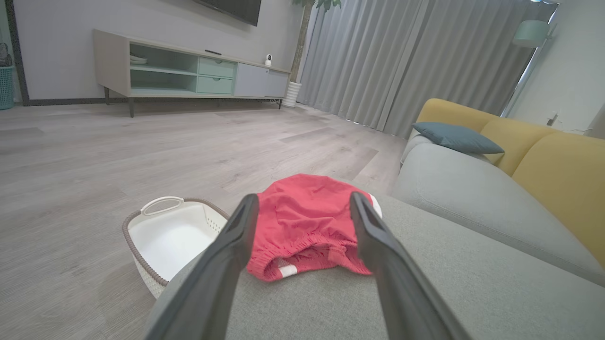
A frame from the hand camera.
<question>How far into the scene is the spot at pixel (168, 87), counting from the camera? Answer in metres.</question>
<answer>1.835m.</answer>
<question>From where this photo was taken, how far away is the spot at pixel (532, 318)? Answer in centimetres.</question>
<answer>28.0cm.</answer>
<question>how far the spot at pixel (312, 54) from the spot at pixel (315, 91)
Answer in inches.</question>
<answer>24.0in.</answer>
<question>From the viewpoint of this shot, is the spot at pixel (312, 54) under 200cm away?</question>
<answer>No.</answer>
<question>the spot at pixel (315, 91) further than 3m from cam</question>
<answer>Yes.</answer>
